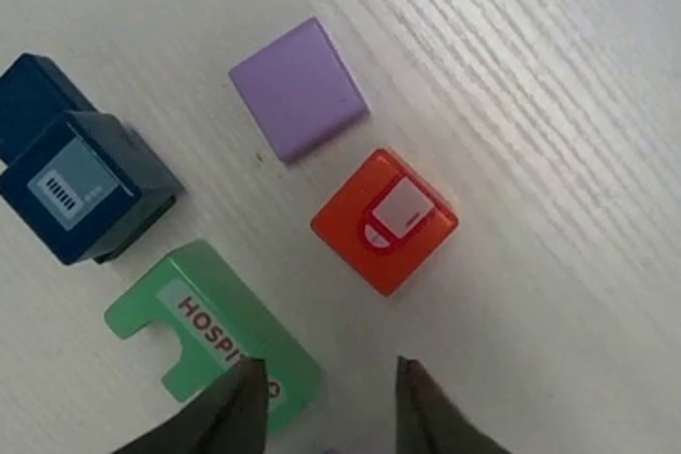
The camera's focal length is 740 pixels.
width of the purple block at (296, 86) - 0.029m
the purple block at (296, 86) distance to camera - 0.210m
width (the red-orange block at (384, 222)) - 0.029m
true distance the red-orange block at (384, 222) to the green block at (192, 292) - 0.058m
